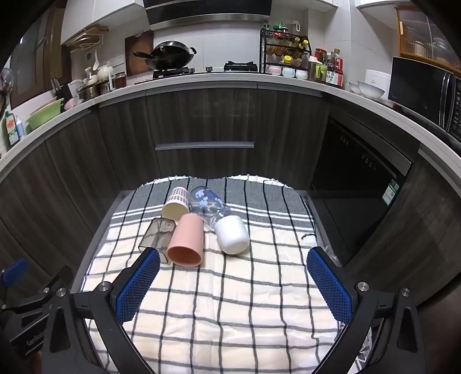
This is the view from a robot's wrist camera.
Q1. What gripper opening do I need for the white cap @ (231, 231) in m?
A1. 0.065

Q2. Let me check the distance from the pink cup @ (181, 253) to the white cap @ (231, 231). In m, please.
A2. 0.122

